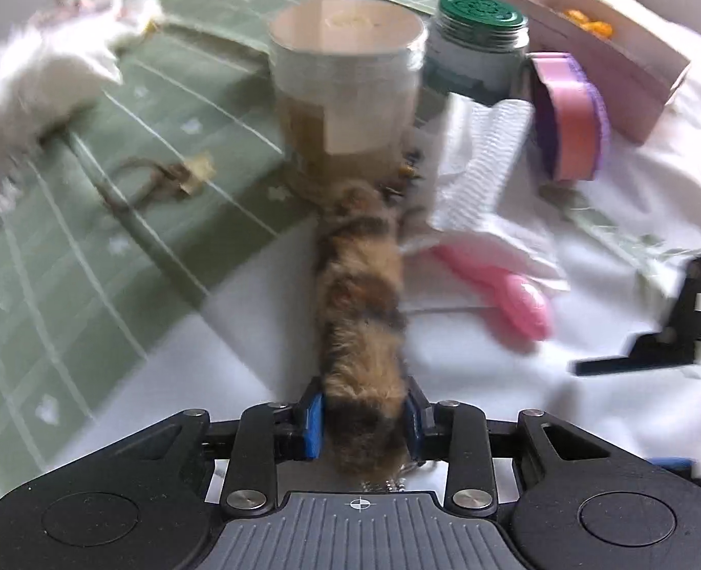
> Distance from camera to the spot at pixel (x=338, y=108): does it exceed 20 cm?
no
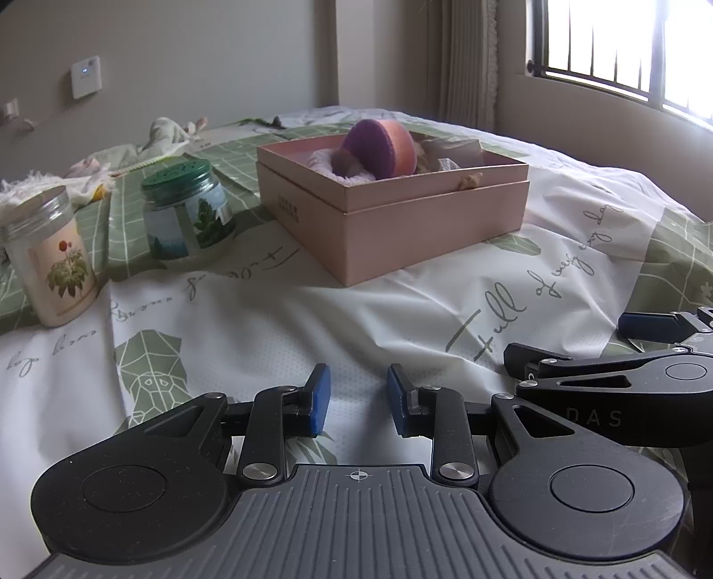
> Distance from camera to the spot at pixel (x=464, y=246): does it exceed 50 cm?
no
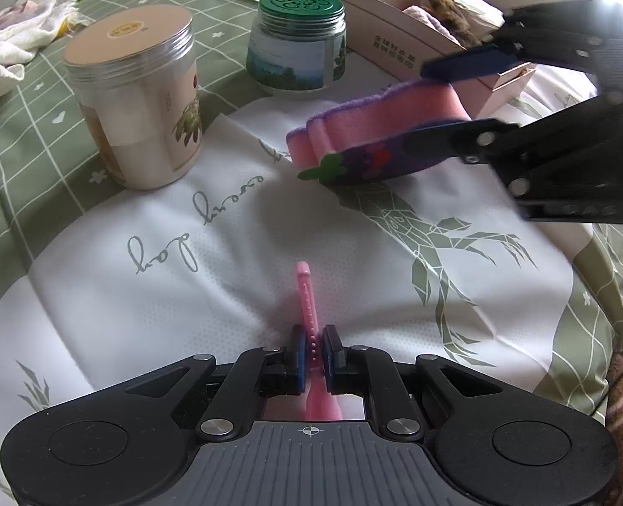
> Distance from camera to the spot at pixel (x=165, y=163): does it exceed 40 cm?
no
